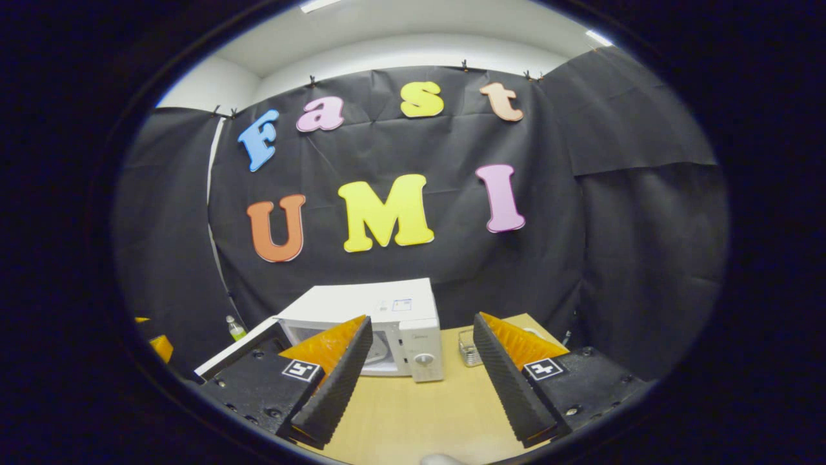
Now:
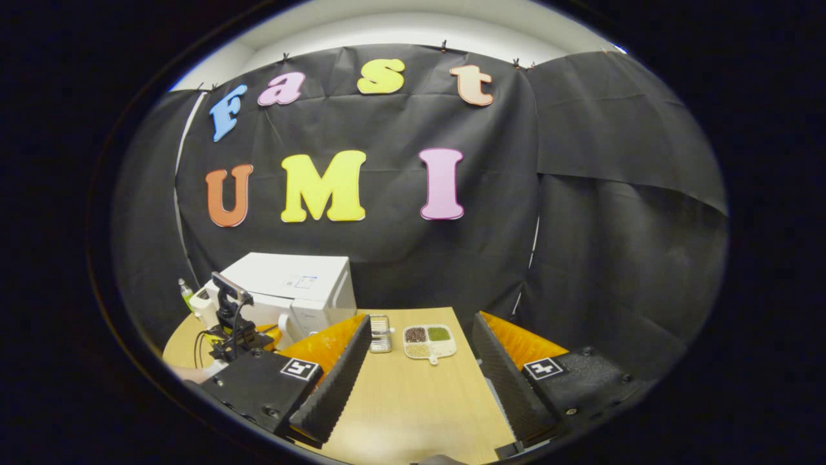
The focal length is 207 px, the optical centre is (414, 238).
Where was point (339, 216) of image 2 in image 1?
[408, 240]
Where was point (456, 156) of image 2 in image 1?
[508, 170]
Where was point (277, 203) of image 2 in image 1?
[338, 233]
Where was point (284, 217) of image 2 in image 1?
[347, 247]
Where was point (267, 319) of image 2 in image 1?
hidden
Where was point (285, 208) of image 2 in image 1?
[348, 237]
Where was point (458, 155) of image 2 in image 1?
[510, 169]
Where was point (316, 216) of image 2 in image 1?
[383, 242]
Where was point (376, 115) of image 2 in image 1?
[427, 138]
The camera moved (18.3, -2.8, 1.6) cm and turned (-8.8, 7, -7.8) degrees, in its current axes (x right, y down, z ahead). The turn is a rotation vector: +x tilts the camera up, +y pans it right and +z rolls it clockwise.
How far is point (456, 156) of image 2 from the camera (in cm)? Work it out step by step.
Match in image 1: (508, 170)
Lens distortion: too large to triangulate
Depth by eye ~ 74.8 cm
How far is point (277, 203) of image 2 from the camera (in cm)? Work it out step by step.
Match in image 1: (338, 233)
Lens distortion: too large to triangulate
Depth by eye ~ 70.2 cm
